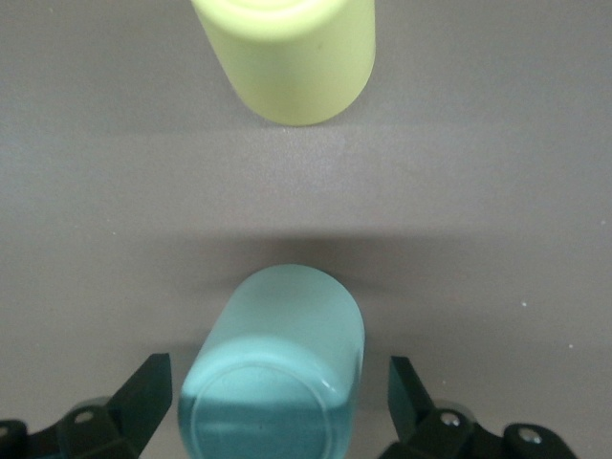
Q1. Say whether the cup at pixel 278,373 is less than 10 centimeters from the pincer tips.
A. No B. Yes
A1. B

